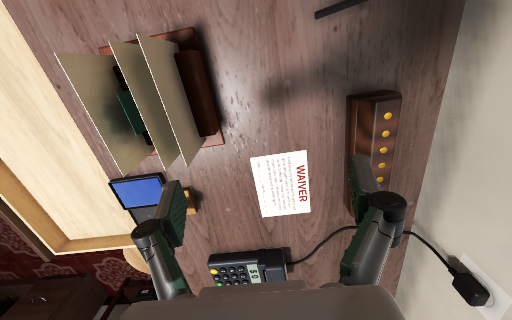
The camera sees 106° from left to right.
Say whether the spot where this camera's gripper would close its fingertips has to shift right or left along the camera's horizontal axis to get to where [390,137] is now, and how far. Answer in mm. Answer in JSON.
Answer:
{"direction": "right", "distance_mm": 181}

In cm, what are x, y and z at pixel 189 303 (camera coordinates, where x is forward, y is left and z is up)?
(5.5, 1.9, -4.1)

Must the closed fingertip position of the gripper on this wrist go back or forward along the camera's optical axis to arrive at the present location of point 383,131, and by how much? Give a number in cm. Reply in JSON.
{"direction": "forward", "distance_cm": 11.0}

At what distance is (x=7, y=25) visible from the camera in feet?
1.227

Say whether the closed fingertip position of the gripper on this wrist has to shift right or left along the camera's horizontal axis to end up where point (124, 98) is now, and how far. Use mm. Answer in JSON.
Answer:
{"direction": "left", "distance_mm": 169}

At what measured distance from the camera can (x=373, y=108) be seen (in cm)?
25.7

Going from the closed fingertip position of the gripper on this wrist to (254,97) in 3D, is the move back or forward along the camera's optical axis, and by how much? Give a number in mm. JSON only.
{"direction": "forward", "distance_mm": 160}

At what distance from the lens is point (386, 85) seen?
0.302 metres

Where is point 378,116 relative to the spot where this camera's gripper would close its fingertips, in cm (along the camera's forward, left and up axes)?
(10.1, -15.7, 7.5)

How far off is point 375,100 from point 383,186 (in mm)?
138

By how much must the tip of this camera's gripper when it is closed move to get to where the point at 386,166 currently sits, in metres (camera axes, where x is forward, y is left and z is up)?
(0.134, -0.189, 0.007)

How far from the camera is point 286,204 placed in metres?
0.413

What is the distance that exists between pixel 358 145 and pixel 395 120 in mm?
57

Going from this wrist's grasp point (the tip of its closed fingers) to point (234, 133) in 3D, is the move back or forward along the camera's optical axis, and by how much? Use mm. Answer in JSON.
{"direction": "forward", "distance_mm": 189}

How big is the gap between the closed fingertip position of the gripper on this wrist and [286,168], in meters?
0.223

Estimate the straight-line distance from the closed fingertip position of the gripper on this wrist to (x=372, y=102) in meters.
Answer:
0.200

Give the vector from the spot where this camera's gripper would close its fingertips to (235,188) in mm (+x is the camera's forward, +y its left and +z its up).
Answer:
(243, 47, -41)

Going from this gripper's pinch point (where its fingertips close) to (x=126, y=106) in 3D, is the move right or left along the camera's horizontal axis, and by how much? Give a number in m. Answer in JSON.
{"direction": "left", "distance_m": 0.167}

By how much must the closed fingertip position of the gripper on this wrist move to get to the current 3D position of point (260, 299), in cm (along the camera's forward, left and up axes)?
(-10.4, 0.4, -2.1)

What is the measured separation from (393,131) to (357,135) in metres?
0.044
